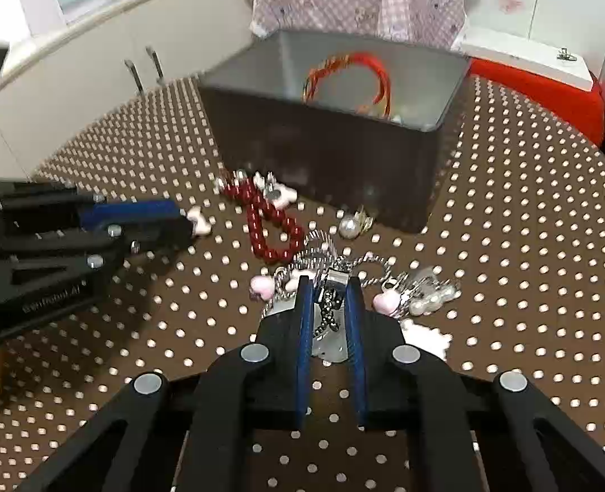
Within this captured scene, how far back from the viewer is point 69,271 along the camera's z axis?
111mm

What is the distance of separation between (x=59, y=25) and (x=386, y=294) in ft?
3.046

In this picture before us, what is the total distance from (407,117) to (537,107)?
0.131 metres

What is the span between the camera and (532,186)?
0.613 feet

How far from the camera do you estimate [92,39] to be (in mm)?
558

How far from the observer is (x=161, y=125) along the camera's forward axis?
285 millimetres

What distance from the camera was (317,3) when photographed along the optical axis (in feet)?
2.650

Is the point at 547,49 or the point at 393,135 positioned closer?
the point at 393,135

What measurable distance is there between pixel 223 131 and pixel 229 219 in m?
0.056

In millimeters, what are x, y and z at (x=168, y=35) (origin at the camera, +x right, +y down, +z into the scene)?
(-353, -517, 718)

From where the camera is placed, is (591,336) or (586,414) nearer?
(586,414)

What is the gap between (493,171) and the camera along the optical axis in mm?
199

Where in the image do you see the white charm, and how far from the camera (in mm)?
(200, 223), 199 mm

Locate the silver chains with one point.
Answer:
[328,302]

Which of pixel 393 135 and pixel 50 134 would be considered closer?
pixel 393 135

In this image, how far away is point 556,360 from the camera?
0.411 feet

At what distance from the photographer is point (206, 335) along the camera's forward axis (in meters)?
0.161

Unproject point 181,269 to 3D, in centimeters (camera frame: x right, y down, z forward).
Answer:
(-6.8, 1.4, 18.7)

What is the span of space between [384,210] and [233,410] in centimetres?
14.1
